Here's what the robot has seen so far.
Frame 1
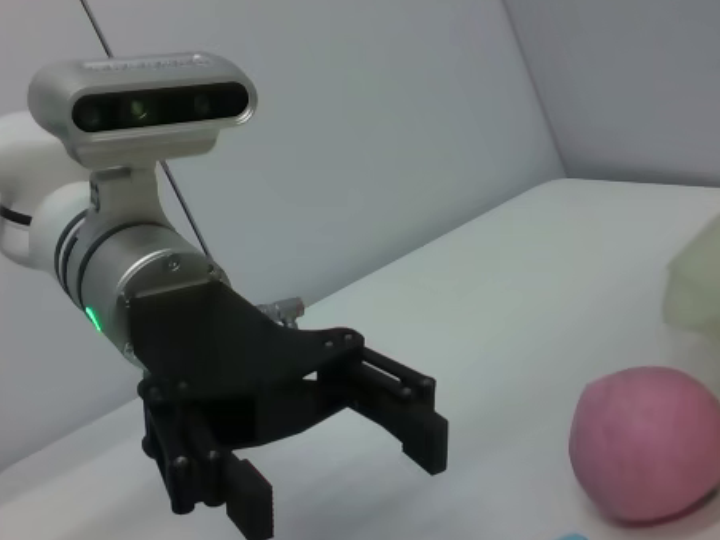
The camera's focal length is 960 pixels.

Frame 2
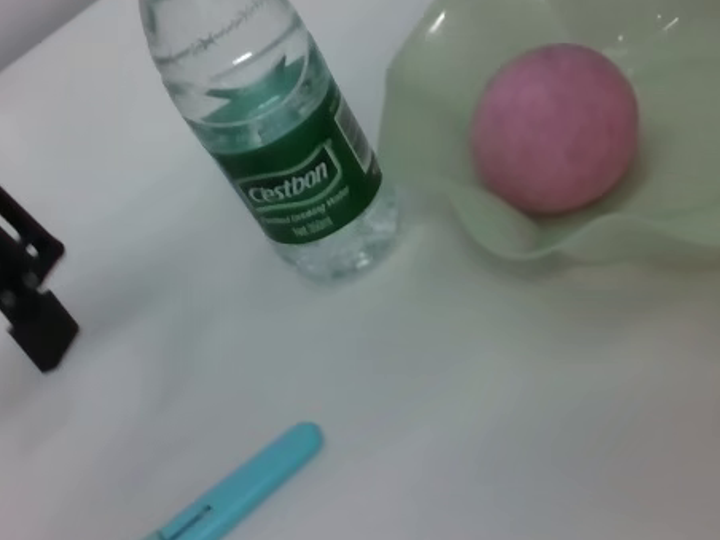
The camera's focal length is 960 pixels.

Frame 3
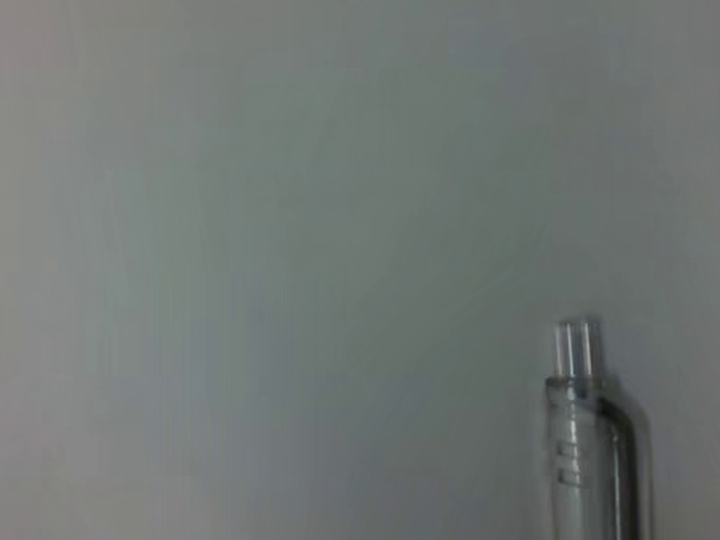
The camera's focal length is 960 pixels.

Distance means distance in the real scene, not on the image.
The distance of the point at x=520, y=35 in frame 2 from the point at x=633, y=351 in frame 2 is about 17.1 centimetres.
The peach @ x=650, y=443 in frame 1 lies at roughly 38.7 centimetres from the camera.
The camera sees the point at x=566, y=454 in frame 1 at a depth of 48.6 centimetres.
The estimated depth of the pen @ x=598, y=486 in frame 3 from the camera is 19.0 centimetres.
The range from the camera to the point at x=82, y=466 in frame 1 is 73.9 centimetres.
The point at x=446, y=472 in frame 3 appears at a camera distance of 19.0 centimetres.
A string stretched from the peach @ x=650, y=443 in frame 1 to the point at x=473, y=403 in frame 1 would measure 19.4 centimetres.
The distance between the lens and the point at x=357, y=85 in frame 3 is 19.2 centimetres.
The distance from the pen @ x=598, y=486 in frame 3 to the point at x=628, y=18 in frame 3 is 9.3 centimetres.
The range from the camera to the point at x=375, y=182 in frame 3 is 19.1 centimetres.
